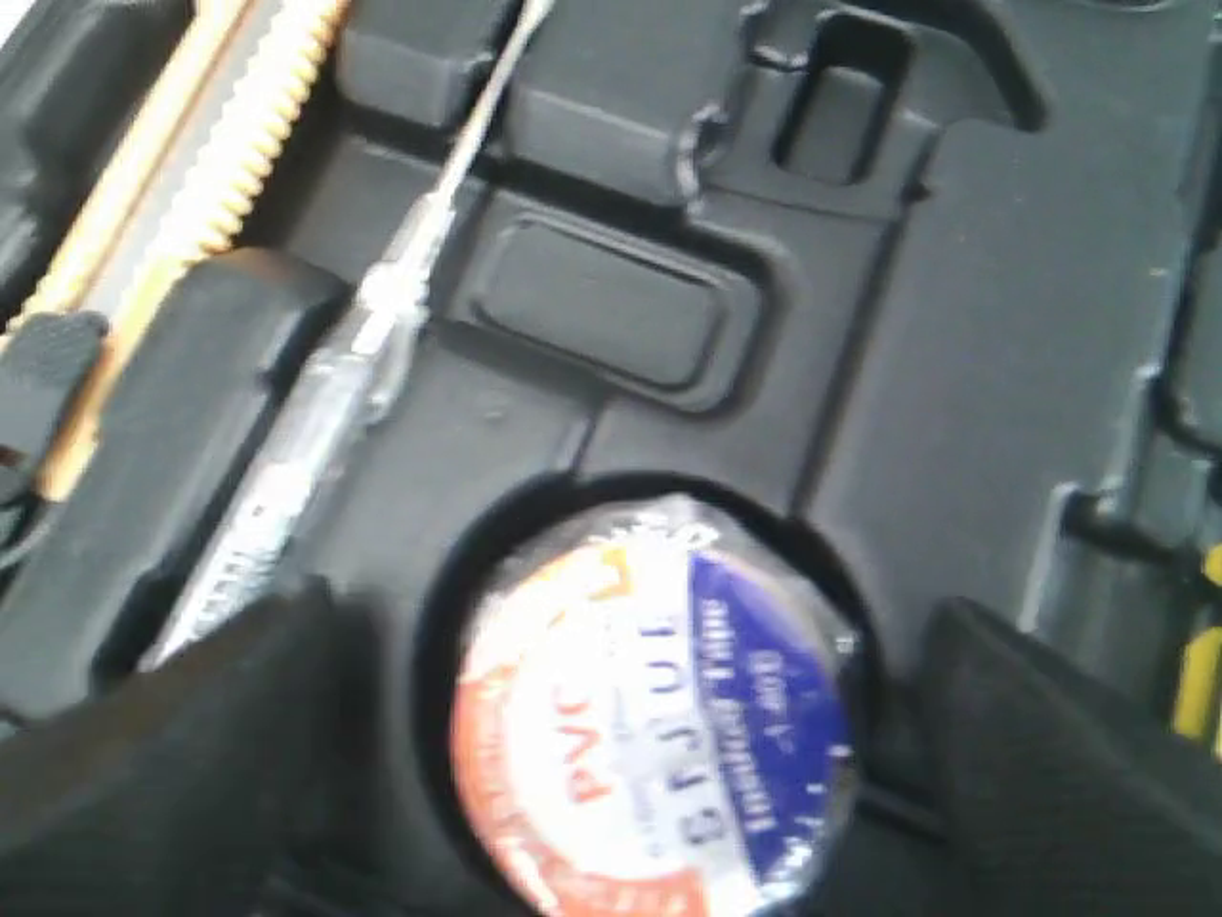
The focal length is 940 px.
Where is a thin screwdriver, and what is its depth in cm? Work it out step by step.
Position in the image: (365, 363)
Opposite edges: (343, 323), (410, 363)
Apparent span = sqrt((410 - 343)^2 + (363 - 323)^2) = 78 px
Actual span: about 1.2 cm
Distance from the camera = focal length * actual span / apparent span = 940 * 1.2 / 78 = 14.5 cm
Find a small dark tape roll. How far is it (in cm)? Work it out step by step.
Position in the image: (657, 698)
Opposite edges: (451, 705), (846, 705)
Apparent span = 846 - 451 = 395 px
Actual span: about 4.8 cm
Distance from the camera = focal length * actual span / apparent span = 940 * 4.8 / 395 = 11.4 cm
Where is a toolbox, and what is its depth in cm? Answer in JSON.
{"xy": [995, 287], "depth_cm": 14.3}
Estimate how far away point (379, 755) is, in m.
0.121
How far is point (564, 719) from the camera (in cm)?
11.2
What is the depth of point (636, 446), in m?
0.137
